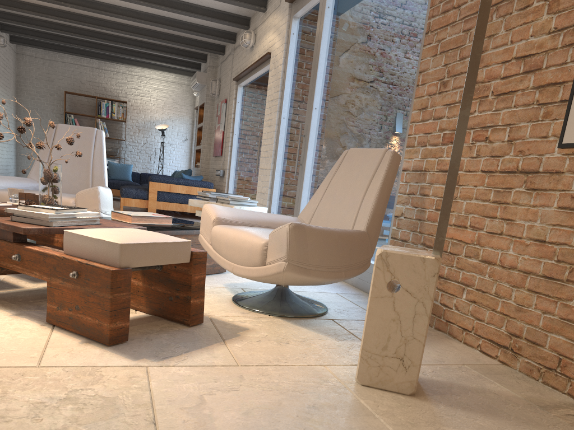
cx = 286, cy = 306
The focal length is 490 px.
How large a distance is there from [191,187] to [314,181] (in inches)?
145

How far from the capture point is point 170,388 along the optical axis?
161 cm

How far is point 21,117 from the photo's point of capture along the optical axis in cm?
1097

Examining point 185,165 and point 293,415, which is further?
point 185,165

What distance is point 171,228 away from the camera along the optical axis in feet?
10.4

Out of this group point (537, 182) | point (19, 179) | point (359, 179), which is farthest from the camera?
point (19, 179)

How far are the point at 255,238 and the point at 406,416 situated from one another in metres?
1.27

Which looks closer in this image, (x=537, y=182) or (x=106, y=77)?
(x=537, y=182)

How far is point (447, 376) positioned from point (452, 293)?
0.77m

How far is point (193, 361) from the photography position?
187 cm

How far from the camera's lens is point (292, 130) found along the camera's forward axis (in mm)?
5548

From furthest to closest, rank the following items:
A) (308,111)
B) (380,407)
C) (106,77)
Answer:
(106,77)
(308,111)
(380,407)

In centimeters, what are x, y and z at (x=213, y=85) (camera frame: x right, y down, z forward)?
(-137, -408, 906)

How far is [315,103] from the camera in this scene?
15.8 ft

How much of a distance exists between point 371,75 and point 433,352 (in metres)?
2.51

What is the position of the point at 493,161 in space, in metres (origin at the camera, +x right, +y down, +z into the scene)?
(1.03, -0.72, 2.43)

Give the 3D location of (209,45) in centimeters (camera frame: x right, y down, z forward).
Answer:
(-138, -466, 874)

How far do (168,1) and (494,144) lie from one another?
20.2 ft

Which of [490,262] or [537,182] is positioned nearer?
[537,182]

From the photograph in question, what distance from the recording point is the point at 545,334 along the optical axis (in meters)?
2.10

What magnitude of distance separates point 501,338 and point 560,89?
1.11m

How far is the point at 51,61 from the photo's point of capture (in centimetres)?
1088

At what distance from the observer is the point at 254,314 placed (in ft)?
8.75
